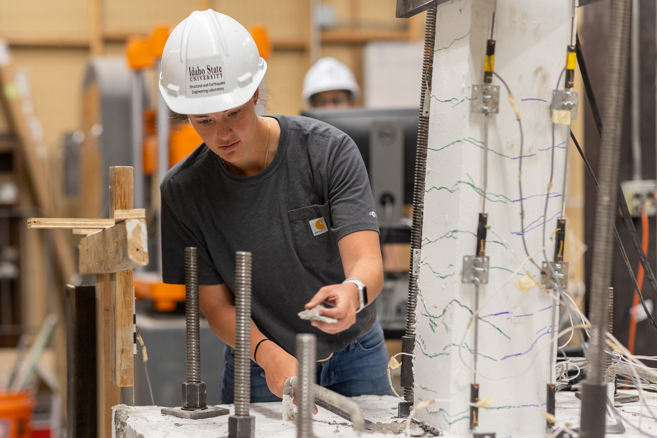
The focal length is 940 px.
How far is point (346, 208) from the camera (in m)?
1.933
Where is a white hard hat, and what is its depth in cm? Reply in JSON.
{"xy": [209, 64], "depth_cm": 190.5}
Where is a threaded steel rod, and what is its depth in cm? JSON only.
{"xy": [419, 187], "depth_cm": 196.5}
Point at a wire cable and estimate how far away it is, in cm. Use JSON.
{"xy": [518, 171], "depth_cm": 175.4}
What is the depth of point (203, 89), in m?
1.901
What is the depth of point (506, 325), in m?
1.751
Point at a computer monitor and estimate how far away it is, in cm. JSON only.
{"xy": [381, 151], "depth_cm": 311.6}
